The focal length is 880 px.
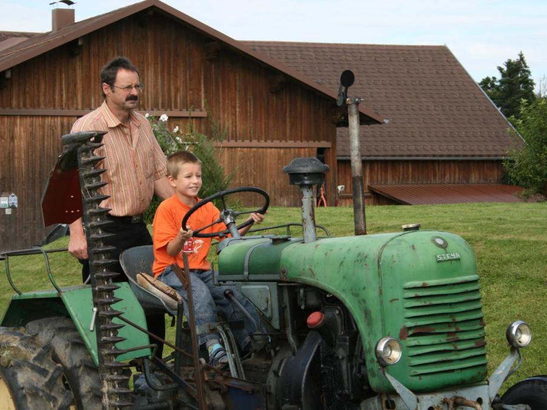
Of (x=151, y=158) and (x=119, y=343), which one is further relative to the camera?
(x=151, y=158)

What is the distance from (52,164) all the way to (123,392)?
50.3 ft

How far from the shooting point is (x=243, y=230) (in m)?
5.25

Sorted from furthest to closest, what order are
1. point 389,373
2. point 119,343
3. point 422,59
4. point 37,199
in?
1. point 422,59
2. point 37,199
3. point 119,343
4. point 389,373

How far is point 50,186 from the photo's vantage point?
13.9 ft

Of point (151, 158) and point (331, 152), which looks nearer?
point (151, 158)

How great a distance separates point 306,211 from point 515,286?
15.2 feet

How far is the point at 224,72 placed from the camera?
2077 centimetres

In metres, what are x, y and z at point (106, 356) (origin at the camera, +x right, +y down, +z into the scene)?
(-0.76, 0.69, 4.02)

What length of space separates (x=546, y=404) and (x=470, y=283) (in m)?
0.77

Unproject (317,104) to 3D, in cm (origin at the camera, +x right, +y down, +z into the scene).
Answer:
(109, -245, 2164)

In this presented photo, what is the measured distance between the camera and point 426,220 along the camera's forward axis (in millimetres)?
12849

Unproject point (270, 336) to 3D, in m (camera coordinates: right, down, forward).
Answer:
(-0.02, 0.67, 4.51)

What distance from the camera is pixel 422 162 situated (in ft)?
89.6

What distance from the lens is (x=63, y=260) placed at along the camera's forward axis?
13.4 meters

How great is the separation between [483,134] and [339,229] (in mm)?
17038

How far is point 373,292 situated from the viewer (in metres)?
3.77

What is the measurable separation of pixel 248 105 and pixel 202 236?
53.4ft

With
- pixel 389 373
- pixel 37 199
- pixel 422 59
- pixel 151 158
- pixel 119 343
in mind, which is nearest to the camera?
pixel 389 373

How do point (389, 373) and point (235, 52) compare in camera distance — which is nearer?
point (389, 373)

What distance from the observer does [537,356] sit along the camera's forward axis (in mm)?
6627

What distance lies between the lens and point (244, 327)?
186 inches

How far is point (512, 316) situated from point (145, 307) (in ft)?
13.0
